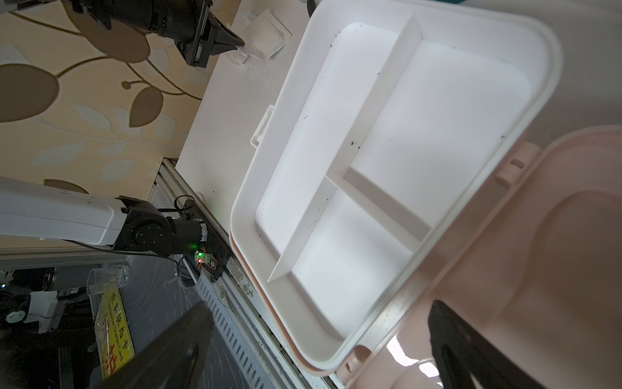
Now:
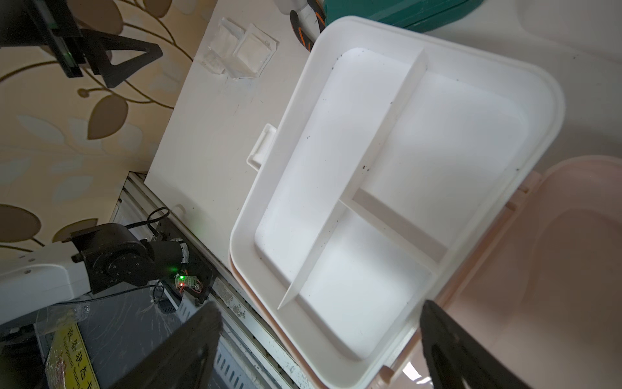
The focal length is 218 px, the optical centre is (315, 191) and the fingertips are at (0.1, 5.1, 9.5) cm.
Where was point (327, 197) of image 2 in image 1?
[315, 174]
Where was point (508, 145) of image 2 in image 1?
[504, 115]
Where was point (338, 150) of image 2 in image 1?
[331, 128]
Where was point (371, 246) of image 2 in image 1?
[358, 226]
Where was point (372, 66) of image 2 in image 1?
[368, 41]
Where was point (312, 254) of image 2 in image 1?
[300, 231]
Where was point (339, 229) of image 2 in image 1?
[330, 208]
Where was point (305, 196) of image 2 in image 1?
[300, 175]
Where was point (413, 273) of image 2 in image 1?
[396, 254]
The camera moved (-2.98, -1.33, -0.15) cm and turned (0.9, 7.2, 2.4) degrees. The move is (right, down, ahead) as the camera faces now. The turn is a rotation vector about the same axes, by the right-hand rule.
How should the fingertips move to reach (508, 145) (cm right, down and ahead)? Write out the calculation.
In image 1: (504, 115)
Lens distortion: small
Without the rotation = (504, 115) rotated by (-0.9, -7.2, -2.4) degrees = (457, 119)
Disparity in x = 457 - 508 = -51 px
Pixels from centre = 457 - 315 = 142 px
Depth = (focal length * move right - pixels from centre * move ahead) / disparity = (218 * (-2.98) - 142 * (-0.15)) / (-51) = (-649.64 - (-21.3)) / (-51) = -628.34 / (-51) = 12.3 cm
Right of the camera ≈ 10.9 cm
Down from the camera ≈ -2.4 cm
From the fingertips = (right, down, depth) - fingertips = (10.9, -2.4, 12.3) - (0.1, 5.1, 9.5) = (10.8, -7.5, 2.8) cm
Between the fingers? no
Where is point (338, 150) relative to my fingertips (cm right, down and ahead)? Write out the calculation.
In image 1: (331, 128)
Lens distortion: small
Without the rotation = (331, 128) rotated by (-0.9, -7.2, -2.4) degrees = (301, 132)
Disparity in x = 301 - 338 = -37 px
Pixels from centre = 301 - 315 = -14 px
Depth = (focal length * move right - pixels from centre * move ahead) / disparity = (218 * (-2.98) - (-14) * (-0.15)) / (-37) = (-649.64 - 2.1) / (-37) = -651.74 / (-37) = 17.6 cm
Right of the camera ≈ 1.8 cm
Down from the camera ≈ -3.1 cm
From the fingertips = (right, down, depth) - fingertips = (1.8, -3.1, 17.6) - (0.1, 5.1, 9.5) = (1.7, -8.2, 8.1) cm
Between the fingers? no
